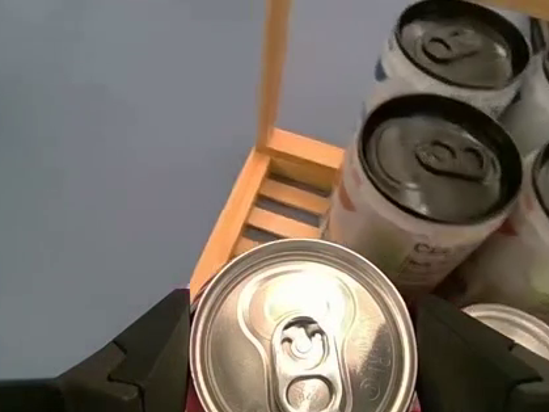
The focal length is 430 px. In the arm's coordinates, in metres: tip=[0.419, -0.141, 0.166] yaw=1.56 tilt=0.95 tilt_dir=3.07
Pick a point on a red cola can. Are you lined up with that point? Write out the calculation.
Red cola can: at (302, 348)
Spot straight below the gripper: (296, 311)
Offset right in the picture: about 0.000 m
Offset up in the picture: about -0.012 m
Picture right, in the arm's axes = (cos(yaw), sin(yaw)) = (cos(1.56), sin(1.56)) = (0.011, 1.000)
Picture up, in the arm's axes = (-sin(yaw), cos(yaw)) = (-1.000, 0.011)
Move = offset right * picture right + offset up * picture up = 0.000 * (0.011, 1.000) + (-0.012) * (-1.000, 0.011) = (0.012, 0.000) m
Target = tip + move = (0.419, -0.141) + (0.012, 0.000) = (0.431, -0.141) m
Length of the move = sqrt(0.012^2 + 0.000^2) = 0.012 m
Lined up (within 0.02 m)? 0.012 < 0.02, so yes
